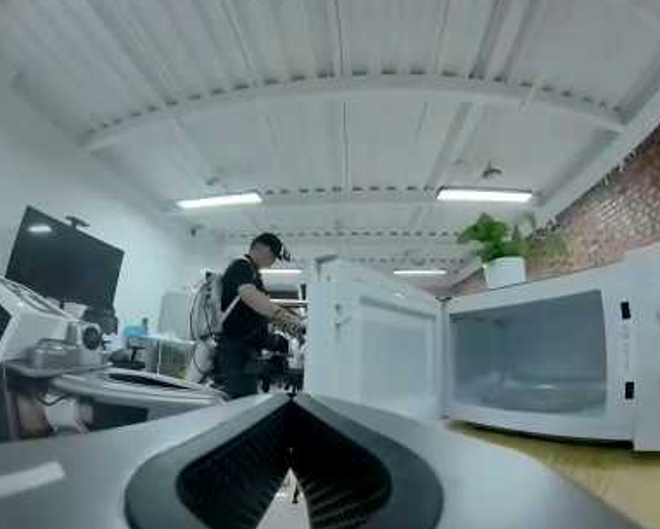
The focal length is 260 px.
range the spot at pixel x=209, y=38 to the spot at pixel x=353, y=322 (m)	2.34
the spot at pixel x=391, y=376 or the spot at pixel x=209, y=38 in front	spot at pixel x=391, y=376
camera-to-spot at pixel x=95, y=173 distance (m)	2.36
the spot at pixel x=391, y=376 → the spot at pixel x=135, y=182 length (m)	4.13
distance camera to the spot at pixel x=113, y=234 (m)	2.70
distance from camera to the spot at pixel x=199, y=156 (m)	2.80
